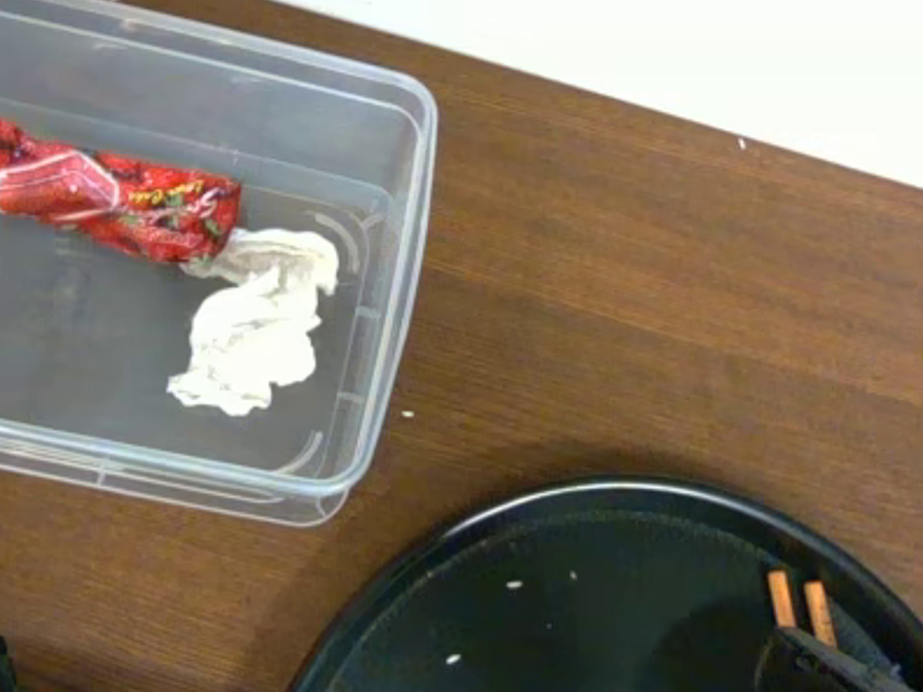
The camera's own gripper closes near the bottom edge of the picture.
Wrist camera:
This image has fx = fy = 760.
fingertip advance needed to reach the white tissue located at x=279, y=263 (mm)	294
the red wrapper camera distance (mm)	380
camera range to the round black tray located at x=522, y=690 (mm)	357
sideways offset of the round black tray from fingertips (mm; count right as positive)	61
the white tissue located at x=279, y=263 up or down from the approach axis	down
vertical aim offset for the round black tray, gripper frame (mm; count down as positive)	207
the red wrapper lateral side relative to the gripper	left
